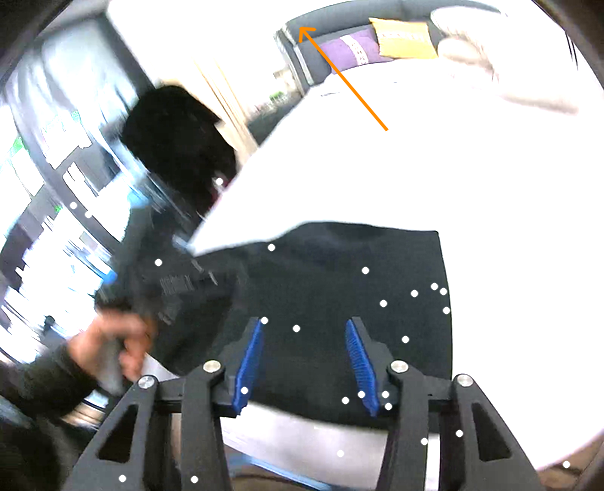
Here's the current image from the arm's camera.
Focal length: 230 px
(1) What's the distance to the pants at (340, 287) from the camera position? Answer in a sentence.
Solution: Along the camera's viewing axis, the pants at (340, 287) is 25.9 centimetres out.
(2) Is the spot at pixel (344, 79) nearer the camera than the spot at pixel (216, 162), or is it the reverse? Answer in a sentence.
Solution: The nearer to the camera, of the spot at pixel (344, 79) and the spot at pixel (216, 162), is the spot at pixel (344, 79).
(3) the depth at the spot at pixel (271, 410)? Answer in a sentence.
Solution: Seen from the camera, the spot at pixel (271, 410) lies at a depth of 20.2 centimetres.
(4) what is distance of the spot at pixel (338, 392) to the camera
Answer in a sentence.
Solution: The depth of the spot at pixel (338, 392) is 18.8 centimetres.
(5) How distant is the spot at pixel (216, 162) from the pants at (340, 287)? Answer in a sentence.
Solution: The distance of the pants at (340, 287) from the spot at pixel (216, 162) is about 139.1 centimetres.
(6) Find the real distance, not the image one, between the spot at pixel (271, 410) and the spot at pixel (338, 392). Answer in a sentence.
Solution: Measured point to point, the spot at pixel (271, 410) and the spot at pixel (338, 392) are 7.3 centimetres apart.
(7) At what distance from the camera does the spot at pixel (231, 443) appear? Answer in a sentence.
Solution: The spot at pixel (231, 443) is at a depth of 19.2 centimetres.
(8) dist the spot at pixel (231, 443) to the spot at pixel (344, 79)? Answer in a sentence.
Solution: The spot at pixel (344, 79) lies at a distance from the spot at pixel (231, 443) of about 159.2 centimetres.
